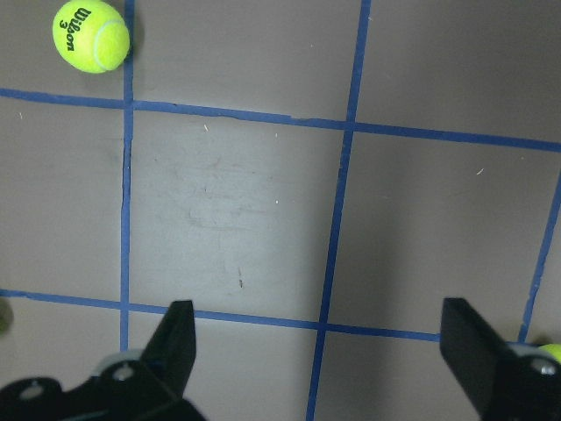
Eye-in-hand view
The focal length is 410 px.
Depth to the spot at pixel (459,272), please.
0.472 m
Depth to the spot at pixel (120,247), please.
0.473 m
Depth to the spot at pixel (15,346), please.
0.504 m
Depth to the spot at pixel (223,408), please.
0.517 m
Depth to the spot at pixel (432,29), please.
0.417 m
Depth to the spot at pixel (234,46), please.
0.424 m
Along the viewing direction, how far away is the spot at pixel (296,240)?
0.467 m
